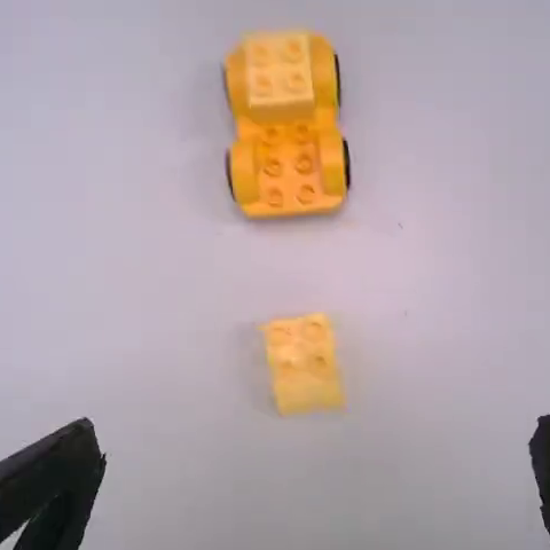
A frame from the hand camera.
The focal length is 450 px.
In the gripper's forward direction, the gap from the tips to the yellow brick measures 4.0 inches.
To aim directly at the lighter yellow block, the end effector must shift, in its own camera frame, up.
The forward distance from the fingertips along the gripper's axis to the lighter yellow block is 6.6 inches.
